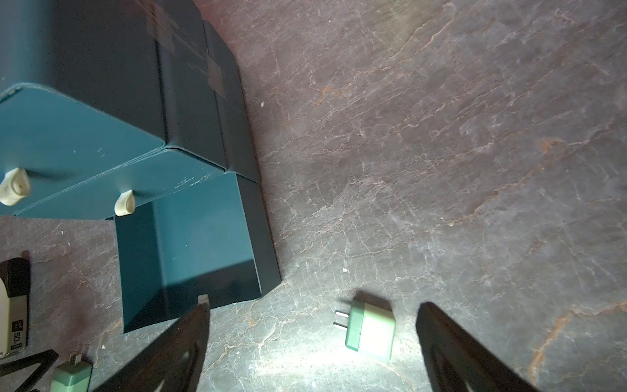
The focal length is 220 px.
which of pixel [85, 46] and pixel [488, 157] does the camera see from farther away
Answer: pixel [488, 157]
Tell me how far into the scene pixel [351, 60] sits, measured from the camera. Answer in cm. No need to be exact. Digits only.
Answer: 30
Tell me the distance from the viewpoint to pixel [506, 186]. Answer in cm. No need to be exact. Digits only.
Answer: 24
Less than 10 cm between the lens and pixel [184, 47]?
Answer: nope
